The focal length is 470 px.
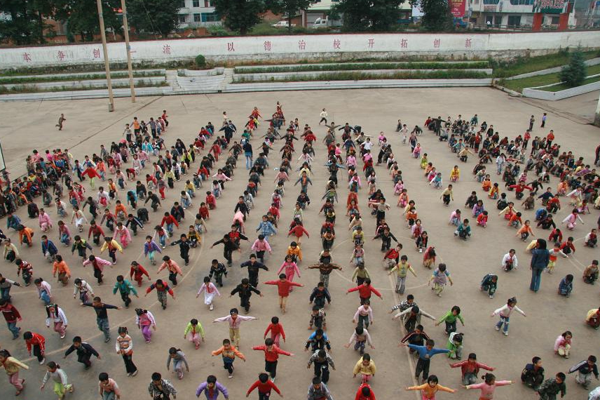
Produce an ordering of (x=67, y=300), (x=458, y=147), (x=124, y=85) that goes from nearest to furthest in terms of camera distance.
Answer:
1. (x=67, y=300)
2. (x=458, y=147)
3. (x=124, y=85)

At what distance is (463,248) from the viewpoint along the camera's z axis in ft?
46.6

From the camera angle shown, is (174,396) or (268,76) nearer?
(174,396)

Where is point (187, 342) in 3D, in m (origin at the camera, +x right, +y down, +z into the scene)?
(-2.41, 3.04, 10.05)

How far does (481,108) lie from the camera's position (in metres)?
32.0

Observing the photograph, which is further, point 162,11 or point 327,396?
point 162,11

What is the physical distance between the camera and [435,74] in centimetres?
3951

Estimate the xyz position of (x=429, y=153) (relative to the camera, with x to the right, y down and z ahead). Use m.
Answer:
(6.40, -2.31, 23.27)

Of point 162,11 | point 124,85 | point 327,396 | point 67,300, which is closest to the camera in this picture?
point 327,396

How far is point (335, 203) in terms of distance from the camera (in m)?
17.0

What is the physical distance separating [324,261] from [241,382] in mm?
3544

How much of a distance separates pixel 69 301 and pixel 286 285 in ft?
18.1

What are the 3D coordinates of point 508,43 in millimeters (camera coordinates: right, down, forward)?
(19363, -14483, 43735)

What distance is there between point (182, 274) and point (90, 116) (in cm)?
2252

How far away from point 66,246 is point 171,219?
3241 millimetres

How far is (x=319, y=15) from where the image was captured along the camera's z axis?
6887cm

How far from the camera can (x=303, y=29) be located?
50.9m

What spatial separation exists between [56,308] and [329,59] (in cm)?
3797

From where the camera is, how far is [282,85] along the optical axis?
3873cm

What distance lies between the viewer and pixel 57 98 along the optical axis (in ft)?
120

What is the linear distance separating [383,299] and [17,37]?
4992 cm

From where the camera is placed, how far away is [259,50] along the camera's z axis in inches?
1709

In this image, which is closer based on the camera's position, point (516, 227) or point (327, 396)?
point (327, 396)
